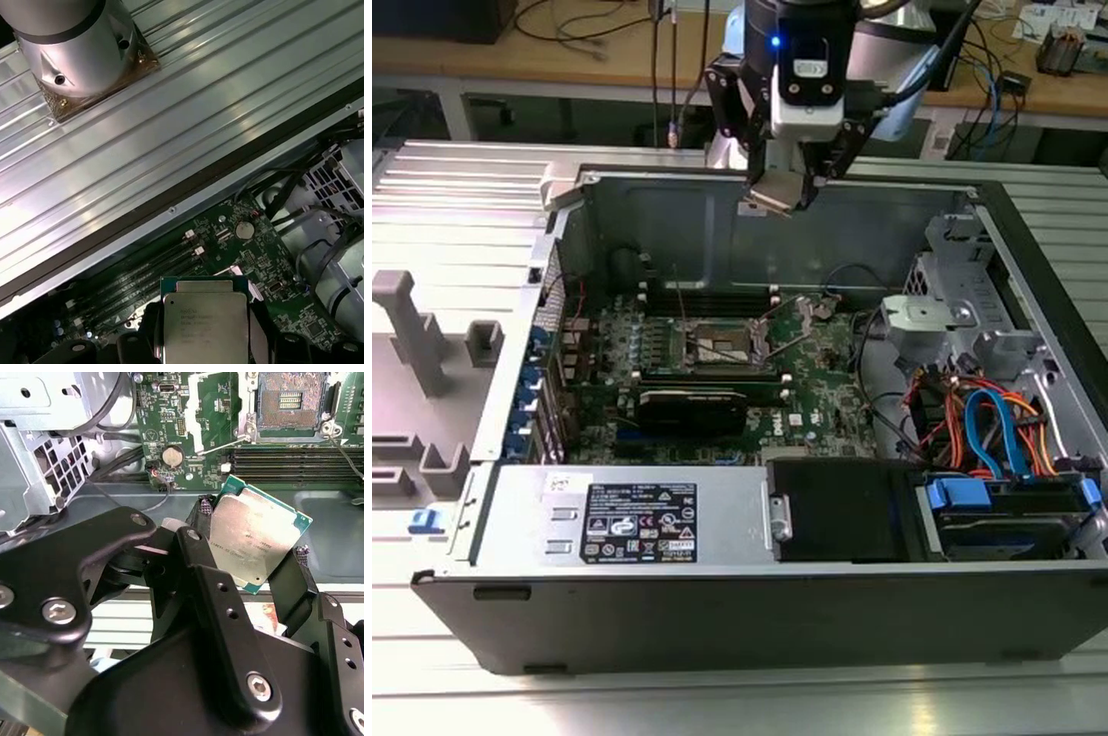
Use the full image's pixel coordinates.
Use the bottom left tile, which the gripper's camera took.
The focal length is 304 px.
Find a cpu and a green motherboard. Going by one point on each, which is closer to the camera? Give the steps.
Cpu: pixel (256, 535), depth ≈ 14.9 cm
Green motherboard: pixel (212, 411), depth ≈ 27.9 cm
Compare the depths: 14.9 < 27.9
Closer: cpu
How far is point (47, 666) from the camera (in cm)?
6.1
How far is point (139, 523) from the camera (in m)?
0.107
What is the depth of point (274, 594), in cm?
15.6
